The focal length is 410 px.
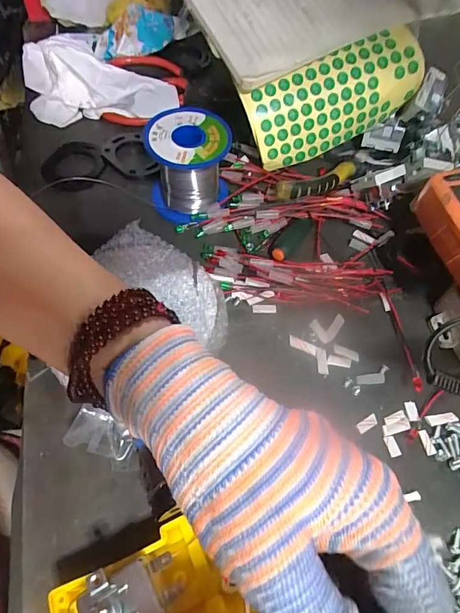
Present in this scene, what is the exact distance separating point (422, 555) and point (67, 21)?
62.7 centimetres

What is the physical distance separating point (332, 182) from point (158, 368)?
27.4cm

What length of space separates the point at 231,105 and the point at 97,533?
0.41m

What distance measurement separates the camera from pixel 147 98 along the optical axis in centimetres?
41.5

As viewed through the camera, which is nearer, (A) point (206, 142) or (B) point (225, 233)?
(A) point (206, 142)

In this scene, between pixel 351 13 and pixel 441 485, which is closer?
pixel 441 485

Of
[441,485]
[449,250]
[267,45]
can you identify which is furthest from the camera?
[267,45]

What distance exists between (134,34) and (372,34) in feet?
0.84

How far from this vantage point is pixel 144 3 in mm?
470

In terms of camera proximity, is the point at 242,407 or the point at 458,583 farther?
the point at 458,583

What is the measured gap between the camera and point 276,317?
30.9cm

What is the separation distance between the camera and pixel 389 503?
129 millimetres

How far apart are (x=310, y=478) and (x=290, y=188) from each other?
10.61 inches

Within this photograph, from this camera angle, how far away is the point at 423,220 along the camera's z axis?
1.030 ft

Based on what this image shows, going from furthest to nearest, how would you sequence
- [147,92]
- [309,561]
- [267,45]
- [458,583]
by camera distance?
[147,92], [267,45], [458,583], [309,561]

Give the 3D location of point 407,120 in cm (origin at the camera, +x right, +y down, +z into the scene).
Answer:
(16.8, -17.5, 39.4)

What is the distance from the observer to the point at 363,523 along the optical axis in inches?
4.99

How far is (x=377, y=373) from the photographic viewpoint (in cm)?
28.9

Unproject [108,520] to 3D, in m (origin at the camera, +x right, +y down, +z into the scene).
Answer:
(-0.070, 0.125, 0.236)

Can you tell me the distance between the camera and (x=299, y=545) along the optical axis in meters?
0.12

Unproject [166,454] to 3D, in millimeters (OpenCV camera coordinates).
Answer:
(-21, 50, 137)

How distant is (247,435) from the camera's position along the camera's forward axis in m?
0.13

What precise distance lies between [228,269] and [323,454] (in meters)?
0.21
